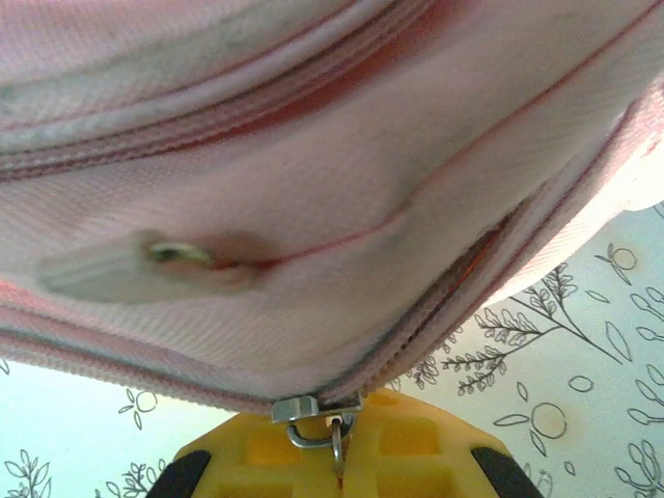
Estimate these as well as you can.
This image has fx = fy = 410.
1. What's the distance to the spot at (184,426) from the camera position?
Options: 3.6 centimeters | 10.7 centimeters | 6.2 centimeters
10.7 centimeters
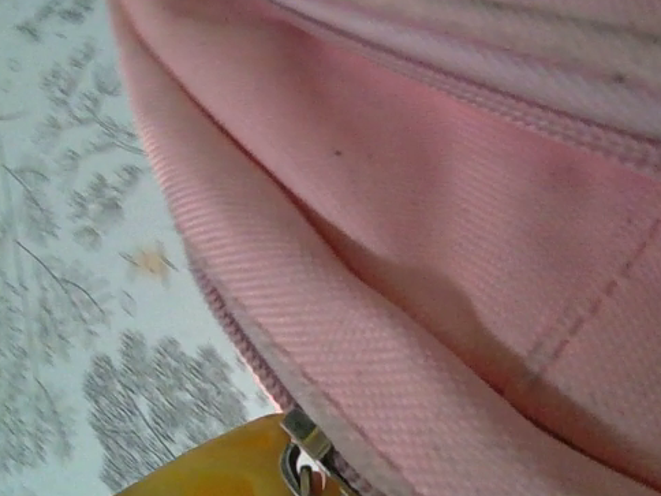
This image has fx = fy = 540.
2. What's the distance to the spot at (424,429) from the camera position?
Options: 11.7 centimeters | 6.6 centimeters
6.6 centimeters
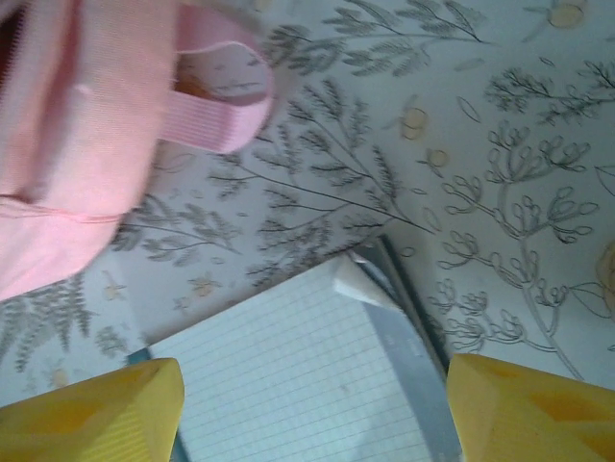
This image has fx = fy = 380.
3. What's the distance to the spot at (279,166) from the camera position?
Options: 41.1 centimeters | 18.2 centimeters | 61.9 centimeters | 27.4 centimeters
18.2 centimeters
